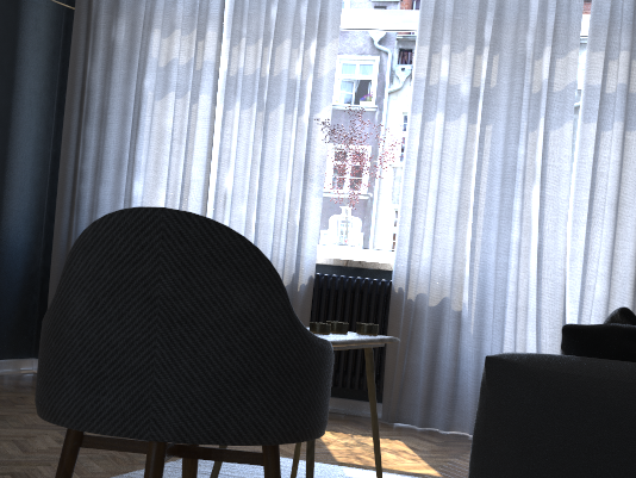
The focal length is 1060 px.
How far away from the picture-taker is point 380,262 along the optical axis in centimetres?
567

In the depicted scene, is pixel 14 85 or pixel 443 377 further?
pixel 14 85

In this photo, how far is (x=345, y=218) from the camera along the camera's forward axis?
5786 millimetres

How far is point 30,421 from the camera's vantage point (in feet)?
14.8

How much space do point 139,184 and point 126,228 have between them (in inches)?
161

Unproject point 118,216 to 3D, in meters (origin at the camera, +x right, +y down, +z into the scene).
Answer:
(-0.38, -0.04, 2.08)

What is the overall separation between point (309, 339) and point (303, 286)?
3.43 metres

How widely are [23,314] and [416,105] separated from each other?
8.64 ft

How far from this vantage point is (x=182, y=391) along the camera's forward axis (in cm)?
209

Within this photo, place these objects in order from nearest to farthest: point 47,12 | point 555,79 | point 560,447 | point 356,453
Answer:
point 560,447 < point 356,453 < point 555,79 < point 47,12

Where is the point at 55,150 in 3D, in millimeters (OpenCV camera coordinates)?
(-1549, -516, 6489)

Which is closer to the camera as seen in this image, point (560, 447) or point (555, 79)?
point (560, 447)

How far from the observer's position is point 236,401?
2.11 metres

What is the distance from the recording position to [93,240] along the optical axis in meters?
2.11

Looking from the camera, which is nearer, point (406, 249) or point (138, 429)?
point (138, 429)

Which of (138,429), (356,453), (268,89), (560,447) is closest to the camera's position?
(560,447)

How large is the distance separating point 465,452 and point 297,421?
262 cm

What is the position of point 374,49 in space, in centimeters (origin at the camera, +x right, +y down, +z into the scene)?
(32, -107, 605)

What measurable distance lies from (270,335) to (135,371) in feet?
0.90

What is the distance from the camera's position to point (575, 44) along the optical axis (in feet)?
17.3

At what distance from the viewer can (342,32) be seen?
6.13 meters

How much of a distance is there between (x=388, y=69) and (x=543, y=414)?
4.24 meters

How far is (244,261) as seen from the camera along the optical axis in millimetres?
2093
